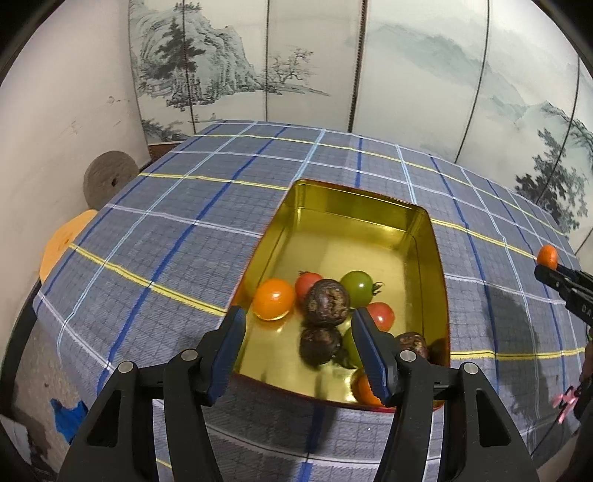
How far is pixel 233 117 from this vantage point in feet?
3.559

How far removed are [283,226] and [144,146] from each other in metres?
1.746

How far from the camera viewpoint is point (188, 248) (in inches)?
10.13

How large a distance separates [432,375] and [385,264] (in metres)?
0.203

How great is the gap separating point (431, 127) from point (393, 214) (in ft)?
2.474

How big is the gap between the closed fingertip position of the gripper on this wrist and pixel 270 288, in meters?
0.063

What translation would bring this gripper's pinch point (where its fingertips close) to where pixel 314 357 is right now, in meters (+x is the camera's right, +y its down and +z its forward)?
(0.013, 0.048, 0.033)

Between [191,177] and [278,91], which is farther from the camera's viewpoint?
[278,91]

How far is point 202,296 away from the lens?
215 mm

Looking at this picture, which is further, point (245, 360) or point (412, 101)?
point (412, 101)

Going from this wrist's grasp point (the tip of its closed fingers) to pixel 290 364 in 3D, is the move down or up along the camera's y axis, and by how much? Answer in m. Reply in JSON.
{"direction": "down", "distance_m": 0.062}

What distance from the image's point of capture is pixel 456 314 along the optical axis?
207 mm

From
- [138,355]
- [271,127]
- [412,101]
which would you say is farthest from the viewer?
[412,101]

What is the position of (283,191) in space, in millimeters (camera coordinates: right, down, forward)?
(-21, -92, 342)

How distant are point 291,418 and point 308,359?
2.07 inches

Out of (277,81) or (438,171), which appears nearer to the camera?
(438,171)

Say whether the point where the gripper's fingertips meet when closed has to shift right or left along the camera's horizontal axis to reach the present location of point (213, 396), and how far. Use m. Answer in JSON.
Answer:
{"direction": "left", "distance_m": 0.028}

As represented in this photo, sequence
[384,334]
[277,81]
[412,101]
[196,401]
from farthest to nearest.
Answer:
[277,81] > [412,101] > [384,334] > [196,401]

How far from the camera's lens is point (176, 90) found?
975 millimetres

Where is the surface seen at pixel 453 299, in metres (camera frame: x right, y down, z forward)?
(0.186, 0.059, 0.221)

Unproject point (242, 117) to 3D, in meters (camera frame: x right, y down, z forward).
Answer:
(-0.301, -0.734, 1.074)

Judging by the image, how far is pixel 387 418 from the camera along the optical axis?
141 mm

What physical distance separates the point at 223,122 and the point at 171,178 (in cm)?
34.9

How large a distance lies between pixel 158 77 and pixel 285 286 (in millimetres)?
1561

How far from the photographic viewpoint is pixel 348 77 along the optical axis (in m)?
0.682

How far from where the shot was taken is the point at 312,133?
535 millimetres

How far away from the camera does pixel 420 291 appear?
22.8 cm
